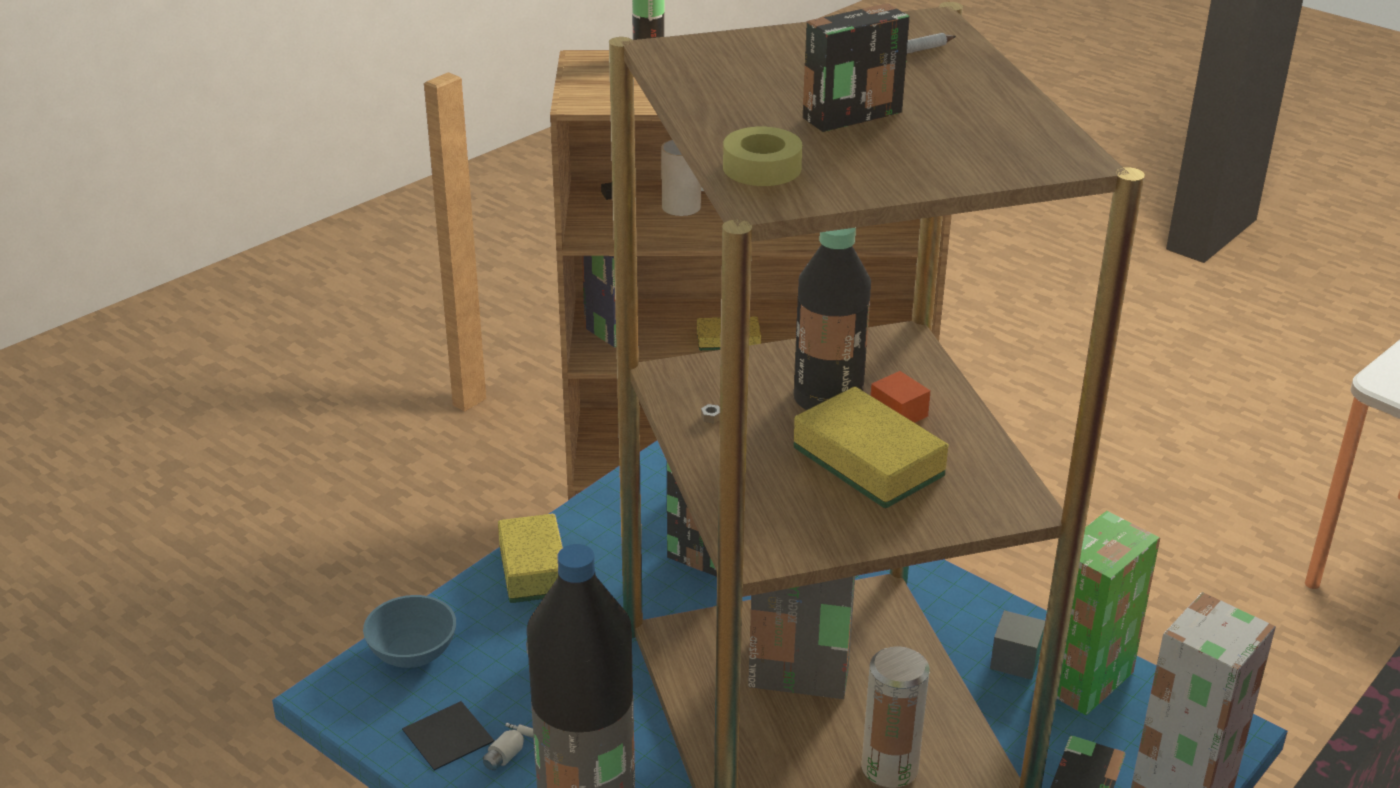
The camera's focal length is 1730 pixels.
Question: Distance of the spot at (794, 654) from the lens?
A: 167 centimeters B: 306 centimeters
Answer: A

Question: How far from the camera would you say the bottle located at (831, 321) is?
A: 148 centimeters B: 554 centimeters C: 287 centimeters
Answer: A

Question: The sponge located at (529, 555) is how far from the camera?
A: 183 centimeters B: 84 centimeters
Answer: A

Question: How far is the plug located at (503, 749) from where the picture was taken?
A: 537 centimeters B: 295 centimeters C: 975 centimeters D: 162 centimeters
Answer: D

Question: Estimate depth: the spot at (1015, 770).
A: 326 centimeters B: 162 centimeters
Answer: B

